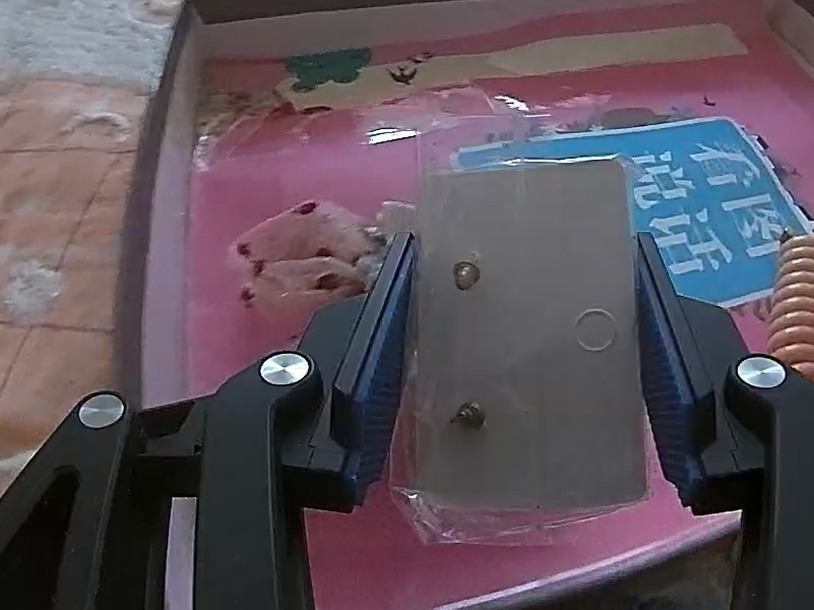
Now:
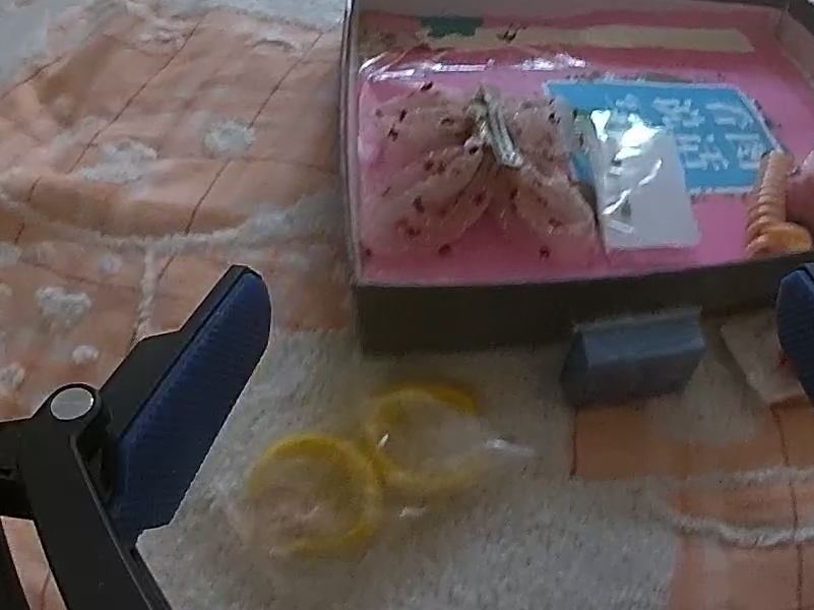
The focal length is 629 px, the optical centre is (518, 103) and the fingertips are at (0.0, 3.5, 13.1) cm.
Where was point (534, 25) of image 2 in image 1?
[442, 53]
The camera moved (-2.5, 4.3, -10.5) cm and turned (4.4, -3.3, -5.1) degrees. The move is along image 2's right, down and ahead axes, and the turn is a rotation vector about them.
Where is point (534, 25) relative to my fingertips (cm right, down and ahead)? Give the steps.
In image 1: (442, 53)
Lens distortion: small
With the camera's turn undone = (442, 53) rotated by (-4.4, 3.3, 5.1) degrees = (481, 97)
Disparity in y = 97 - 25 = 72 px
Pixels from centre = 97 - 103 = -6 px
Depth = (focal length * move down - pixels from centre * move ahead) / disparity = (629 * 4.3 - (-6) * (-10.5)) / 72 = (2704.7 - 63) / 72 = 2641.7 / 72 = 36.7 cm
Right of the camera = (x - centre x) * depth / focal length = (534 - 518) * 36.7 / 629 = 0.9 cm
Down from the camera = (y - centre y) * depth / focal length = (25 - 103) * 36.7 / 629 = -4.6 cm
From the fingertips = (right, down, depth) - fingertips = (0.9, -4.6, 36.7) - (0.0, 3.5, 13.1) = (0.9, -8.1, 23.6) cm
Would closing now pinch that exact spot? no
